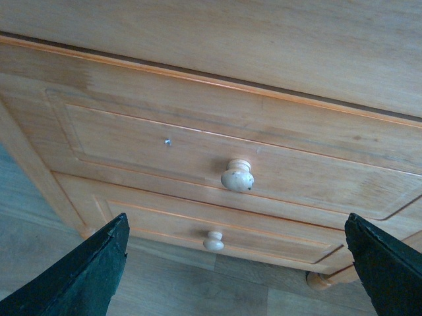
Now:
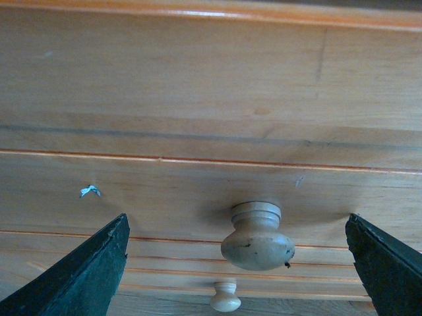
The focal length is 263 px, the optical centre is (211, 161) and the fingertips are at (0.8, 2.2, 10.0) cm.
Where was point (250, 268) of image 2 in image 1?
[232, 187]
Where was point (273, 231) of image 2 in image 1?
[246, 171]
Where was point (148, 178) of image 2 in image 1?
[195, 139]
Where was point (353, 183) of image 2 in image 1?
[281, 154]
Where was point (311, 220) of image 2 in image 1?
[265, 175]
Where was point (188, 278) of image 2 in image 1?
[192, 223]
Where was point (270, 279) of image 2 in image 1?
[245, 231]
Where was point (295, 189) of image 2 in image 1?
[257, 154]
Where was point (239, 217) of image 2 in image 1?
[231, 165]
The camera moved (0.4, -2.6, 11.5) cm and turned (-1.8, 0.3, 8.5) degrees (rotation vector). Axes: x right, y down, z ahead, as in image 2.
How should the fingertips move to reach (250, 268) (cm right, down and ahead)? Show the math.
Match in image 1: (232, 187)
Lens distortion: small
Corrected for the turn = (232, 187) rotated by (1.8, -0.3, -8.5) degrees = (234, 175)
Parallax in y = 175 - 268 = -93 px
Pixels from centre = 175 - 161 = 14 px
Depth = (focal length * move down - pixels from centre * move ahead) / parallax = (263 * (-2.6) - 14 * 11.5) / (-93) = (-683.8 - 161) / (-93) = -844.8 / (-93) = 9.1 cm
Right of the camera = (x - centre x) * depth / focal length = (250 - 211) * 9.1 / 263 = 1.3 cm
Down from the camera = (y - centre y) * depth / focal length = (268 - 161) * 9.1 / 263 = 3.7 cm
From the fingertips = (right, down, depth) - fingertips = (1.3, 3.7, 9.1) - (0.8, 2.2, 10.0) = (0.5, 1.5, -0.9) cm
Is that point where the fingertips would close? yes
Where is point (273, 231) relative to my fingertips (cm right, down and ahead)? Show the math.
Match in image 1: (246, 171)
Lens distortion: small
Corrected for the turn = (246, 171) rotated by (1.8, -0.3, -8.5) degrees = (245, 158)
Parallax in y = 158 - 231 = -73 px
Pixels from centre = 158 - 161 = -3 px
Depth = (focal length * move down - pixels from centre * move ahead) / parallax = (263 * (-2.6) - (-3) * 11.5) / (-73) = (-683.8 - (-34.5)) / (-73) = -649.3 / (-73) = 8.9 cm
Right of the camera = (x - centre x) * depth / focal length = (273 - 211) * 8.9 / 263 = 2.1 cm
Down from the camera = (y - centre y) * depth / focal length = (231 - 161) * 8.9 / 263 = 2.4 cm
From the fingertips = (right, down, depth) - fingertips = (2.1, 2.4, 8.9) - (0.8, 2.2, 10.0) = (1.3, 0.2, -1.1) cm
Is that point where the fingertips would close? yes
